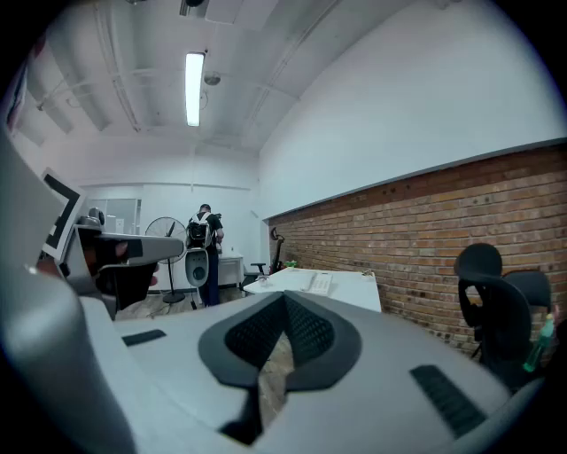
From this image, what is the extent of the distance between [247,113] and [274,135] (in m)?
0.64

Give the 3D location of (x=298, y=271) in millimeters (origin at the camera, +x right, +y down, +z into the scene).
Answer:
(131, 400, 1152)

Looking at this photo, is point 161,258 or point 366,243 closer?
point 161,258

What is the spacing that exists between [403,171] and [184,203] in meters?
3.09

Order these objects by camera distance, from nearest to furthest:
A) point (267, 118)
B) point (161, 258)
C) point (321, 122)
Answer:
1. point (161, 258)
2. point (321, 122)
3. point (267, 118)

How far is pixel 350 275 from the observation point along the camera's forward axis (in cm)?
92.6

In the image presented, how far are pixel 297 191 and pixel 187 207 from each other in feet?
6.88

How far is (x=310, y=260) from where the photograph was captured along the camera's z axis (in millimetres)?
1678

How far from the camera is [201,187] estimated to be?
2.40 metres

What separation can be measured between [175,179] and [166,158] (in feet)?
1.79

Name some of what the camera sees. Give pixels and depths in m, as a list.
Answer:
- table (360, 288): 0.666 m
- telephone (318, 283): 0.735 m

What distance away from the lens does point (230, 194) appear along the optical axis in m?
2.67

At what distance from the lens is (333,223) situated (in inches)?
53.49

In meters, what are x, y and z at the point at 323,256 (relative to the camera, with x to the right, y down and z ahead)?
(0.461, 0.343, 1.475)

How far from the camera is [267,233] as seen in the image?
2.90m

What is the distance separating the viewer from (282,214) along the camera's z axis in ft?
6.96

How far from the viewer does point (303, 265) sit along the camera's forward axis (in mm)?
1796

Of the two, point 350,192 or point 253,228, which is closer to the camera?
point 350,192
